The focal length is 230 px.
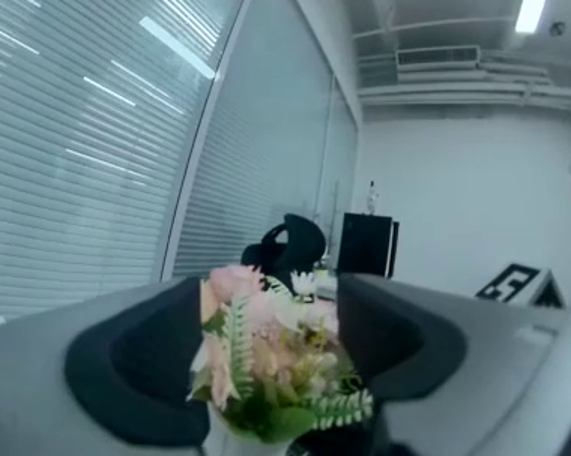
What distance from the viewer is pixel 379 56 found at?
213.4 cm

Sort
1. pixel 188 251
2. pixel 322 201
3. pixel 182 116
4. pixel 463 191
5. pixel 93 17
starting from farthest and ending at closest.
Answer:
pixel 463 191 > pixel 322 201 > pixel 188 251 > pixel 182 116 > pixel 93 17

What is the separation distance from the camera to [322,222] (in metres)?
1.759

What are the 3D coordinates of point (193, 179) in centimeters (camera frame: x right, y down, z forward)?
(-28.0, -14.1, 64.0)

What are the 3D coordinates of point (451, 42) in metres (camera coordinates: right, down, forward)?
(2.097, -2.023, 1.827)

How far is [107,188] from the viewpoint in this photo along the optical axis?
1.458ft

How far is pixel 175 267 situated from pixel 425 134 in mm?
2967

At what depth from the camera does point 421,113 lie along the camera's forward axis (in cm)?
243.9

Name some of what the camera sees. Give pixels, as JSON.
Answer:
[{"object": "flowers", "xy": [274, 351]}]

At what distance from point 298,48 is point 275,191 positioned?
0.866 m

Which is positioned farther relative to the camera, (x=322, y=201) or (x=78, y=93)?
(x=322, y=201)

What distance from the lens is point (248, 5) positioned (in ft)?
2.118

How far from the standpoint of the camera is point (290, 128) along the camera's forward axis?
3.658ft

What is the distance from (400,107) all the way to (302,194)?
225.6 cm

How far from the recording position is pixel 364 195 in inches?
101.99

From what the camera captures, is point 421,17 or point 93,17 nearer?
point 93,17

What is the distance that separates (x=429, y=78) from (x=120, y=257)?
2.954m

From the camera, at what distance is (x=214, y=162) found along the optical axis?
2.322 ft
